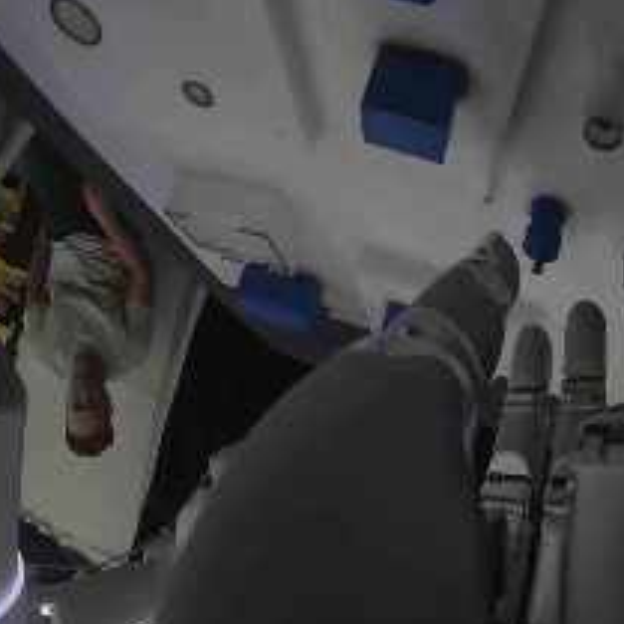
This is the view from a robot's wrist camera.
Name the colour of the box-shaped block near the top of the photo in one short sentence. The box-shaped block is blue.
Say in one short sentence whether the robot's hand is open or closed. The hand looks open, with its fingers extended.
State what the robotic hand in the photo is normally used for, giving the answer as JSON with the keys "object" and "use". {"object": "robotic hand", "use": "grasping and manipulating objects"}
Could you check which is nearer to the camera, the spot at (541, 225) or the point at (607, 303)? The closer one is the spot at (541, 225).
Depth-wise, the point at (398, 105) or the point at (267, 252): which comes first? The point at (398, 105) is in front.
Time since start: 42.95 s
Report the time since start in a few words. 42.95 s
How long would a straight line from the point at (607, 303) to the point at (276, 58) be? Measure in centimeters. Looks like 16.3 cm.
